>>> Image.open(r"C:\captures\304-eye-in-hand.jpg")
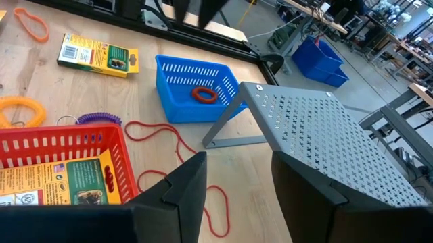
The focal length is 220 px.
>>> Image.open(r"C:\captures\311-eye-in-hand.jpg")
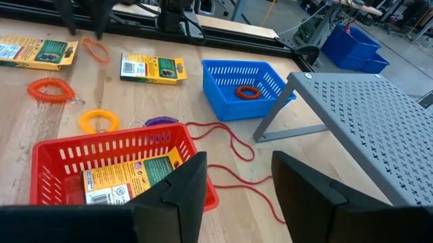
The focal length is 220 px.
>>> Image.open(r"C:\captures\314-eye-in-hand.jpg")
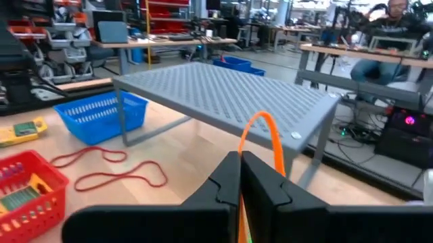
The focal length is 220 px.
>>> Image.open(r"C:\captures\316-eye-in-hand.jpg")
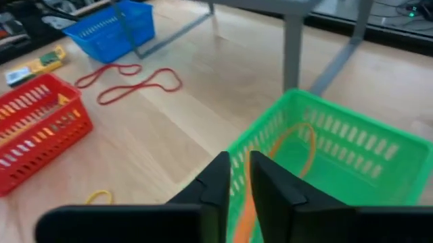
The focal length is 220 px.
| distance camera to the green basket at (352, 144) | 0.6 ft |
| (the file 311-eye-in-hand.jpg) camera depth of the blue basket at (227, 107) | 1.1 ft |
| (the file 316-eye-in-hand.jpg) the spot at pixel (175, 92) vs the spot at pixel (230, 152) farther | the spot at pixel (175, 92) |
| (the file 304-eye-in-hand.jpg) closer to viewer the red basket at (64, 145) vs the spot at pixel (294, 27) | the red basket at (64, 145) |
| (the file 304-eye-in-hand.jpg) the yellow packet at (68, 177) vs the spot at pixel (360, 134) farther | the spot at pixel (360, 134) |
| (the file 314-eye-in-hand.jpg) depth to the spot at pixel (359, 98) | 8.1 ft |
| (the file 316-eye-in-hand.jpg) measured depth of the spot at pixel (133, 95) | 1.1 ft |
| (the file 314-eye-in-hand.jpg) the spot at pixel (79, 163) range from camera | 1.2 ft |
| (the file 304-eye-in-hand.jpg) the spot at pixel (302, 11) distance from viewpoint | 7.3 ft |
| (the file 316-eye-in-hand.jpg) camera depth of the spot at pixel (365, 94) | 0.9 ft |
